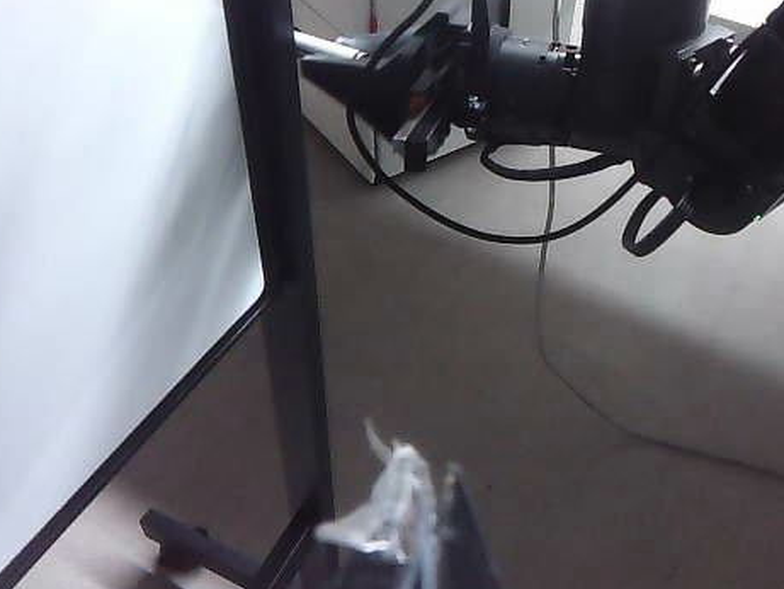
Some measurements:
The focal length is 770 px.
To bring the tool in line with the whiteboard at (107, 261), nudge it left.
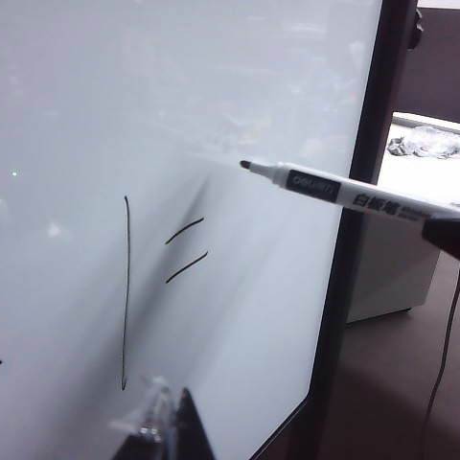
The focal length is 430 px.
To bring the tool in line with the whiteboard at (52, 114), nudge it left.
